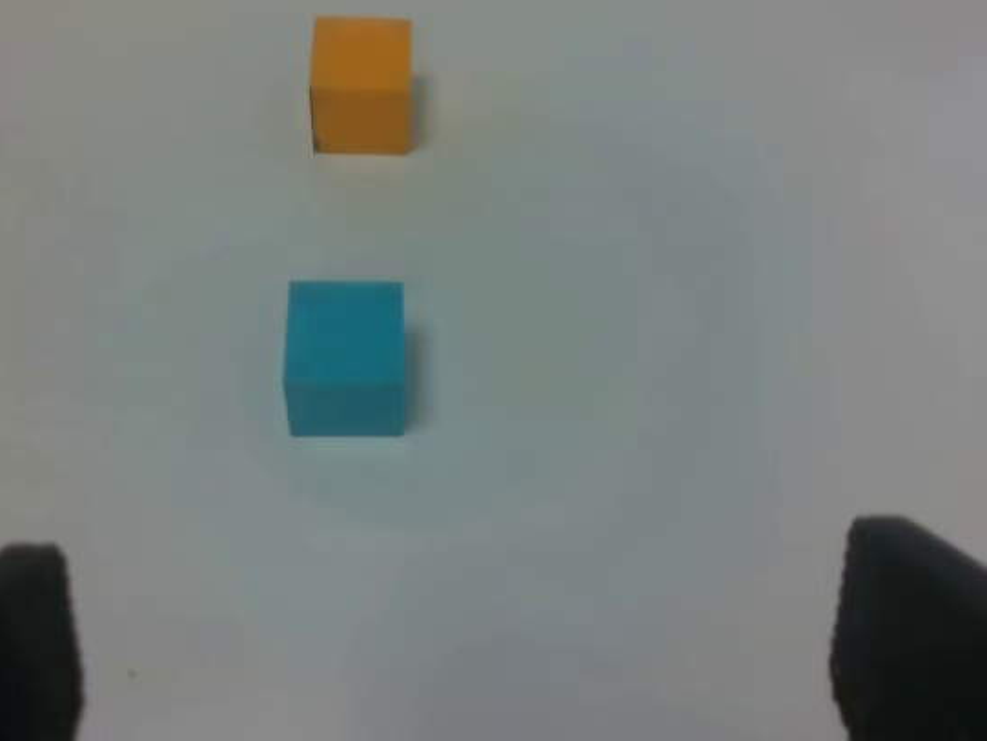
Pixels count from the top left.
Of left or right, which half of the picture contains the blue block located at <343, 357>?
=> Left.
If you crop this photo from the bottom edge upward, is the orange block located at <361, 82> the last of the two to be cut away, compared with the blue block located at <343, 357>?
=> Yes.
